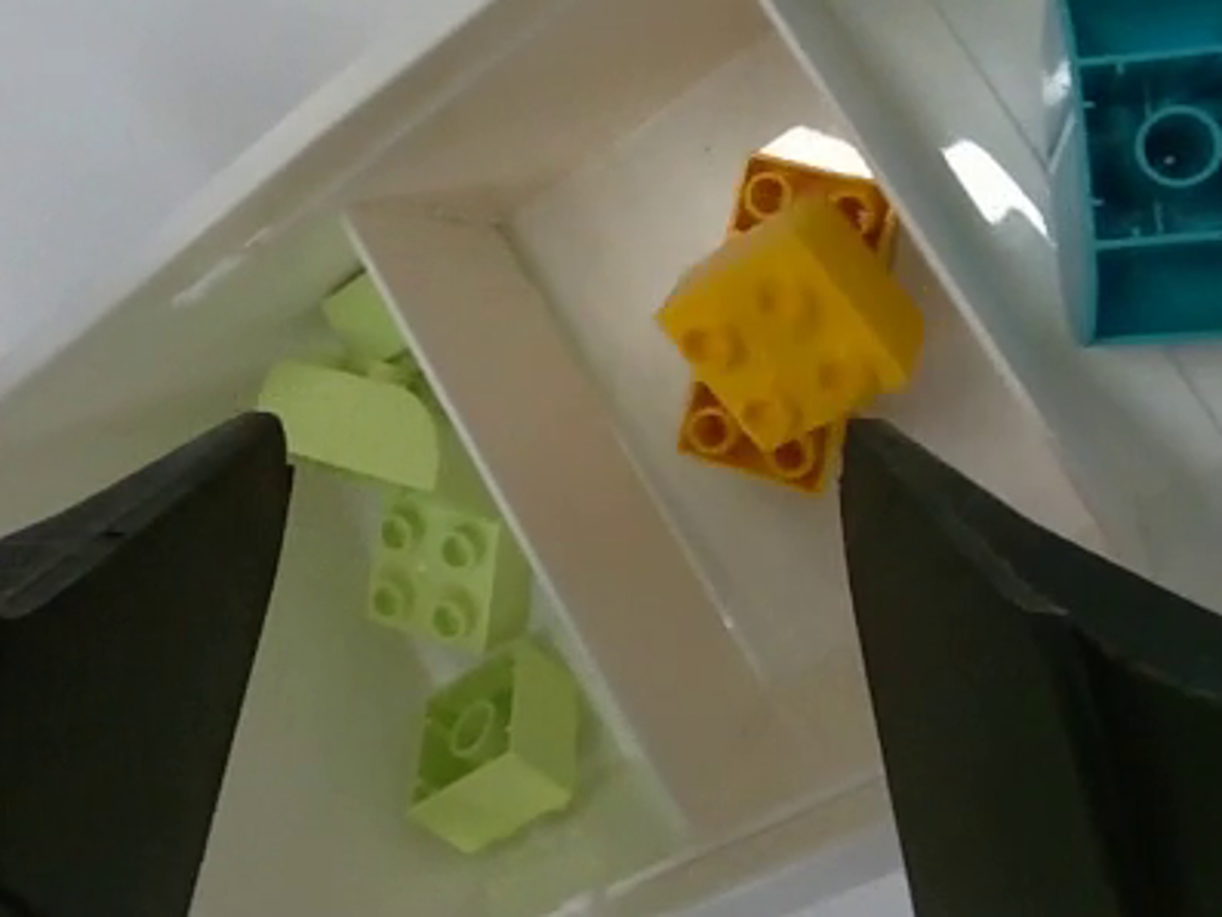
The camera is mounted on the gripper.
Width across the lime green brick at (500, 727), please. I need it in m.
0.040

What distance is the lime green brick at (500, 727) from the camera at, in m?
0.260

